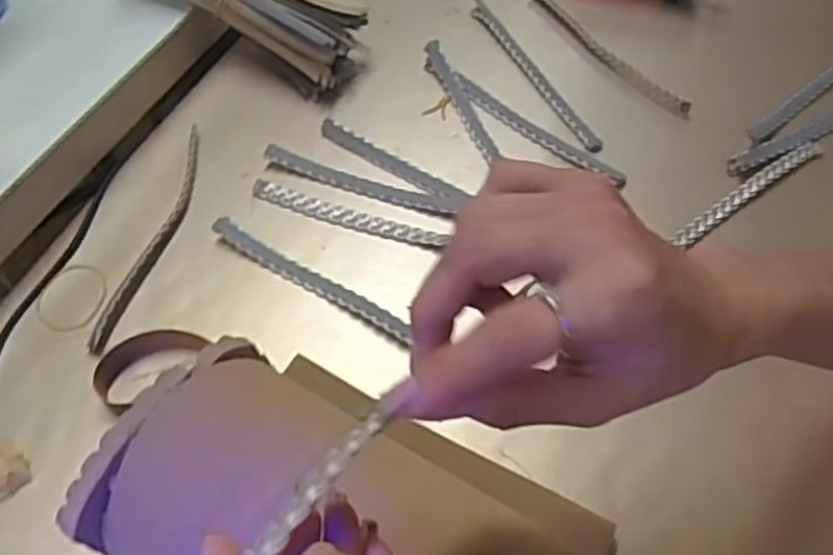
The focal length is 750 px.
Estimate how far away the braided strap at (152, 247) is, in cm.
50.6
